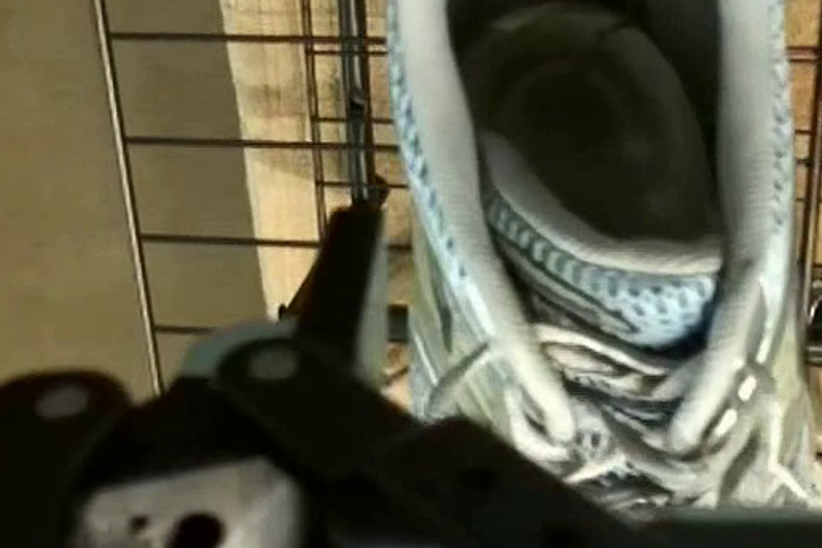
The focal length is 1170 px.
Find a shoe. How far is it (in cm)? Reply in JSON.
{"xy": [588, 93], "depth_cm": 25.3}
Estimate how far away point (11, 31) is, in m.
1.53
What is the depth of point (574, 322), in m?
0.21
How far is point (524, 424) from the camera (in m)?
0.21
